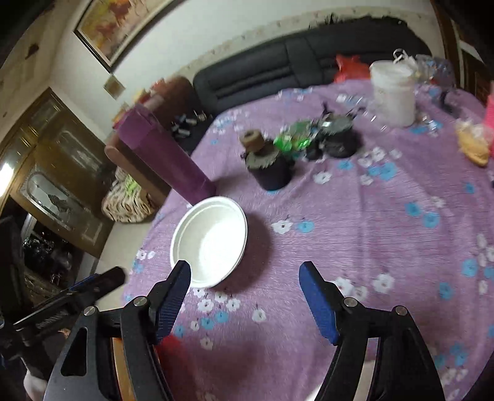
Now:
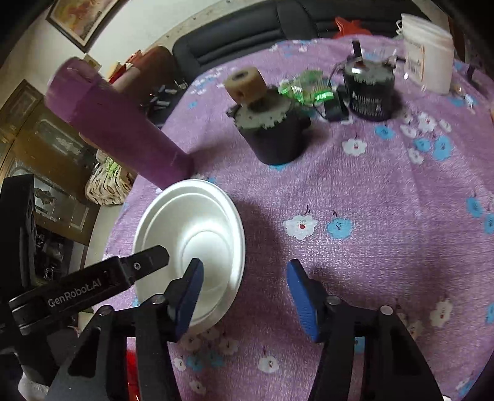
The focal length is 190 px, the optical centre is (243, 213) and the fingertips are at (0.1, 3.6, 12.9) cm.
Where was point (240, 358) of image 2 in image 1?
[240, 313]
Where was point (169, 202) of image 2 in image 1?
[202, 211]
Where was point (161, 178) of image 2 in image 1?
[194, 197]
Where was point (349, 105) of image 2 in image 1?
[323, 147]
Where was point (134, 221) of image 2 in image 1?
[169, 226]
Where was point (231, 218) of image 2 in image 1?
[242, 221]
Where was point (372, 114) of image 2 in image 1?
[337, 153]
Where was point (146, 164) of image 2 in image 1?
[185, 186]
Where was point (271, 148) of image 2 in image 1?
[267, 180]
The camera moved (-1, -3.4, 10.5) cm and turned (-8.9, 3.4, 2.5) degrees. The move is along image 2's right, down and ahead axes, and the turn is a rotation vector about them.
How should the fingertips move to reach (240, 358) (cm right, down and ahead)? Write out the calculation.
Match in image 1: (240, 313)
Lens distortion: too large to triangulate
Depth by eye ≈ 13.0 cm
Right of the camera ≈ -0.2 cm
Down from the camera ≈ 12.8 cm
Offset = (right, down, depth) - fingertips = (-0.2, 12.8, 13.0) - (0.1, 3.6, 12.9) = (-0.3, 9.2, 0.1) cm
Between the fingers? no
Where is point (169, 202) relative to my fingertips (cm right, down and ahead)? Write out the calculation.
Match in image 1: (202, 211)
Lens distortion: too large to triangulate
Depth by eye ≈ 17.4 cm
Right of the camera ≈ -7.1 cm
Down from the camera ≈ -1.1 cm
Offset = (right, down, depth) - fingertips = (-7.1, -1.1, 17.4) - (0.1, 3.6, 12.9) = (-7.2, -4.7, 4.5) cm
Between the fingers? no
